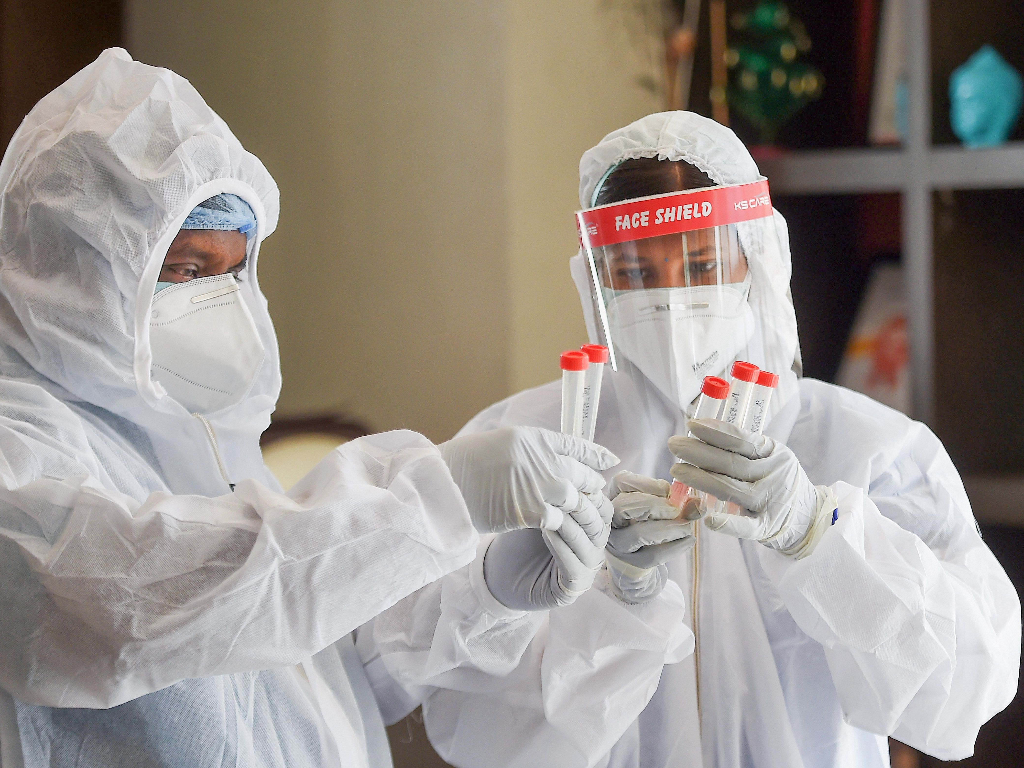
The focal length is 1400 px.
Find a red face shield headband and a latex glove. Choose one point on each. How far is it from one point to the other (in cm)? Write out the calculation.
Red face shield headband: pixel (666, 224), depth ~ 119.3 cm
Latex glove: pixel (530, 480), depth ~ 110.1 cm
Gap across the image ~ 24.3 cm
Depth gap = 119.3 - 110.1 = 9.2 cm
Straight-line distance = sqrt(gap across the image**2 + depth gap**2) = sqrt(24.3**2 + 9.2**2) = 26.0 cm
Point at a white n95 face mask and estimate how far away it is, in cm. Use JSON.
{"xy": [681, 333], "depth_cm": 121.3}
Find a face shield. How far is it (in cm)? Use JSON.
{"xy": [673, 281], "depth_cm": 121.0}
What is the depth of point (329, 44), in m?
2.001
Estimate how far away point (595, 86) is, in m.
1.993
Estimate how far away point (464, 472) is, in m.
1.115
